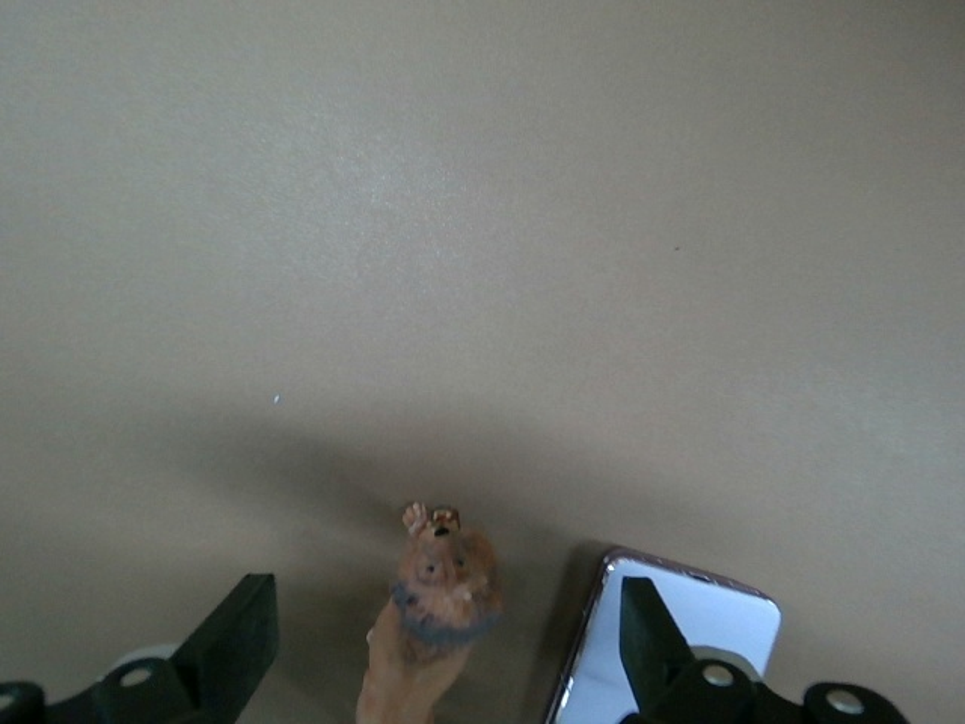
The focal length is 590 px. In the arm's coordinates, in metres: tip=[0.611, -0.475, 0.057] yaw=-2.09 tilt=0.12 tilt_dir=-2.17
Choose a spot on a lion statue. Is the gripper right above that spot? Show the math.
Lion statue: at (442, 587)
Spot straight below the gripper: (450, 587)
Error right in the image ≈ -0.002 m
Error up in the image ≈ 0.000 m
Image right, in the arm's axes = (cos(yaw), sin(yaw)) = (cos(-2.09), sin(-2.09)) = (-0.496, -0.868)
Image up, in the arm's axes = (-sin(yaw), cos(yaw)) = (0.868, -0.496)
Move = error right × image right + error up × image up = -0.002 × (-0.496, -0.868) + 0.000 × (0.868, -0.496) = (0.001, 0.002) m
New position = tip + move = (0.611, -0.475) + (0.001, 0.002) = (0.612, -0.473) m
Length of the move = √(0.001² + 0.002²) = 0.002 m
Lined up (within 0.02 m)? 0.002 < 0.02, so yes
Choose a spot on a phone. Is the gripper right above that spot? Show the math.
Phone: at (739, 628)
Spot straight below the gripper: (450, 587)
Error right in the image ≈ 0.117 m
Error up in the image ≈ -0.050 m
Image right, in the arm's axes = (cos(yaw), sin(yaw)) = (cos(-2.09), sin(-2.09)) = (-0.496, -0.868)
Image up, in the arm's axes = (-sin(yaw), cos(yaw)) = (0.868, -0.496)
Move = error right × image right + error up × image up = 0.117 × (-0.496, -0.868) + (-0.050) × (0.868, -0.496) = (-0.101, -0.077) m
New position = tip + move = (0.611, -0.475) + (-0.101, -0.077) = (0.510, -0.552) m
Length of the move = √((-0.101)² + (-0.077)²) = 0.127 m
Lined up (within 0.02 m)? 0.127 ≥ 0.02, so no
